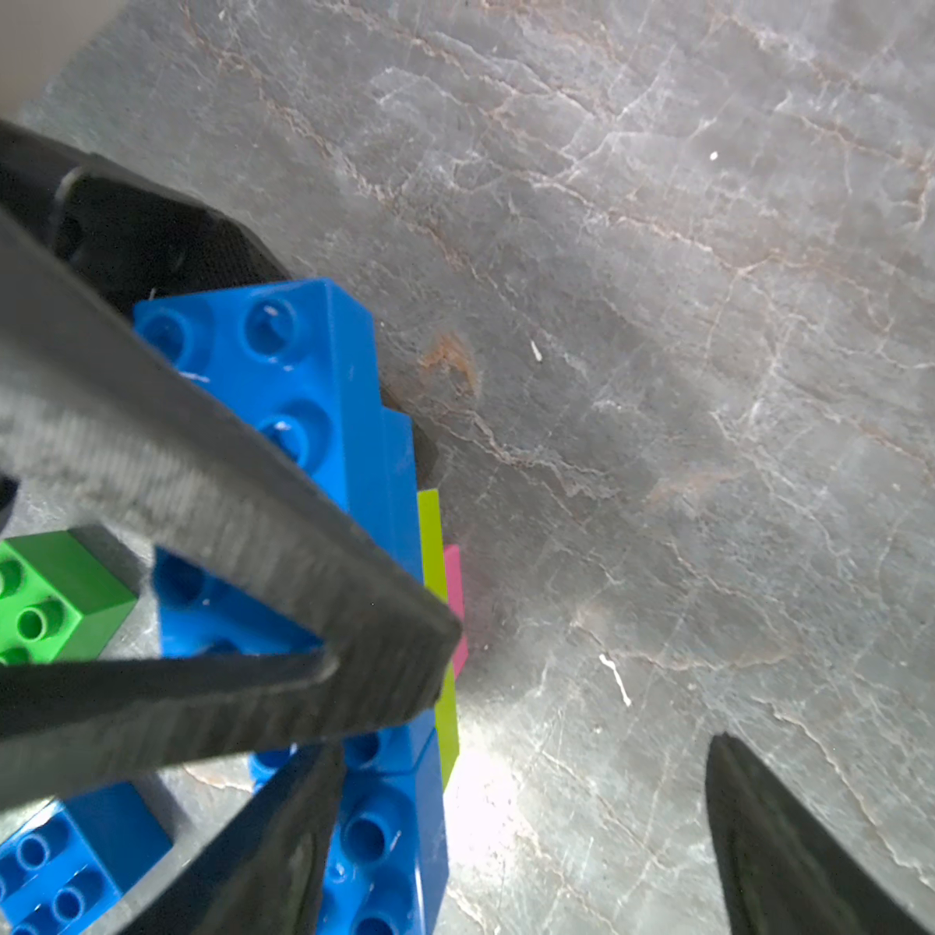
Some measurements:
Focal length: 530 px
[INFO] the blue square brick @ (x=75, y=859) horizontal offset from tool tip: left: 12.5 cm
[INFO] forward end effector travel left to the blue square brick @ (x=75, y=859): 2.0 cm
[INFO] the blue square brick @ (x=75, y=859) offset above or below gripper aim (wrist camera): down: 6.7 cm
